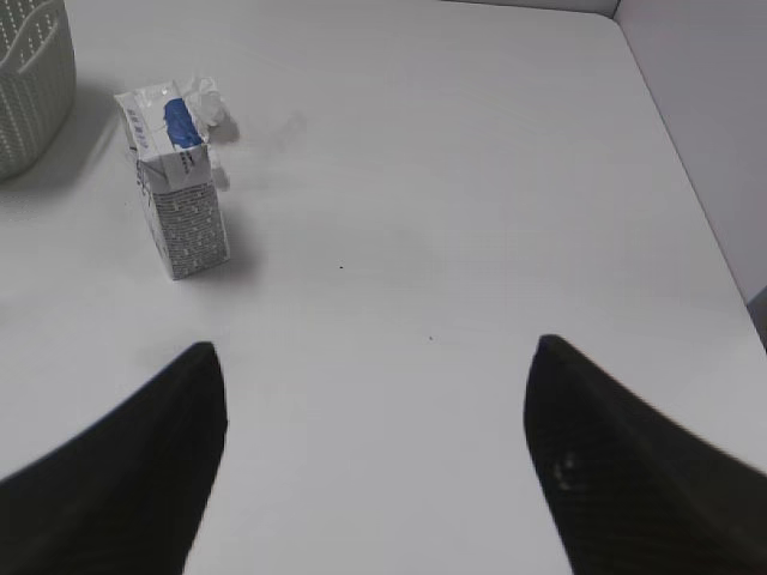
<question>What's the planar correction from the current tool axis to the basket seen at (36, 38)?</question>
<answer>22.2 centimeters to the left / 4.8 centimeters up</answer>
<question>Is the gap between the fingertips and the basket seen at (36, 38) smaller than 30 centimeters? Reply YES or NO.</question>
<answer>NO</answer>
